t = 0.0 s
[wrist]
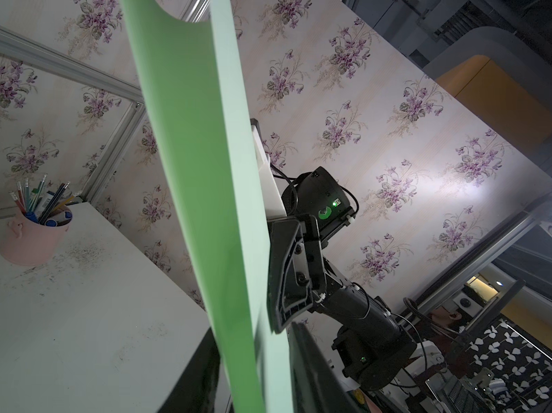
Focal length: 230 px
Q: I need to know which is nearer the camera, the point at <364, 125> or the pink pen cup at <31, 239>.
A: The pink pen cup at <31, 239> is closest.
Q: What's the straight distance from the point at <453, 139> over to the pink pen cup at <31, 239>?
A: They're about 104.8 cm apart.
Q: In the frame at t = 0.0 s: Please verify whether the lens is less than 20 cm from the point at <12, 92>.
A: no
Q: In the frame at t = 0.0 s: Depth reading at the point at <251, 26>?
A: Close to 67.3 cm.
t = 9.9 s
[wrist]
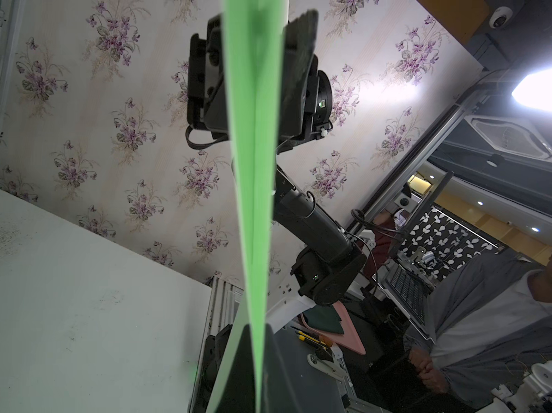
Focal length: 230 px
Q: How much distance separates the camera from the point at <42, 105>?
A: 56.0 cm from the camera.
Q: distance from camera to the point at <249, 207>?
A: Around 7.6 cm.
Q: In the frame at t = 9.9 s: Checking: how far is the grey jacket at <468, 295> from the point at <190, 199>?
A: roughly 115.4 cm
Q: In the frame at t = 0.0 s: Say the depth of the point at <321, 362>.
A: It's 7.4 cm away.
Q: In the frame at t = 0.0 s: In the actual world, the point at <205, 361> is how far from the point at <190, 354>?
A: That's roughly 67.2 cm.
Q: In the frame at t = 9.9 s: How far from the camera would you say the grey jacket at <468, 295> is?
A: It's about 101.5 cm away.
